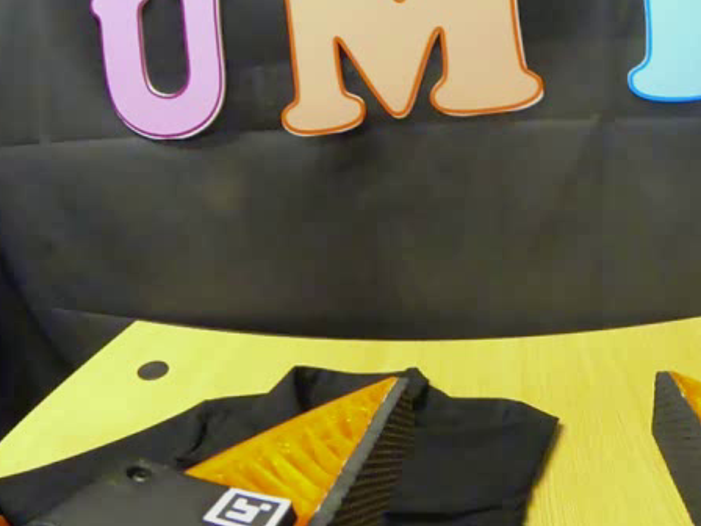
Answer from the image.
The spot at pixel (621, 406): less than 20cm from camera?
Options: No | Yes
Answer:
No
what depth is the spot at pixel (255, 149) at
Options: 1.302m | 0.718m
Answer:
0.718m
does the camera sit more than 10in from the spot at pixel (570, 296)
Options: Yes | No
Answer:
Yes
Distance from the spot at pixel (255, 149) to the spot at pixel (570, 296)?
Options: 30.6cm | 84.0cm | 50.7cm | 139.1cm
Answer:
50.7cm
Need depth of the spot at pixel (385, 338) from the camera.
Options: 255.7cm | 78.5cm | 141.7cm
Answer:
78.5cm
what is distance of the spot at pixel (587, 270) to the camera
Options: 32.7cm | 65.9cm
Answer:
65.9cm
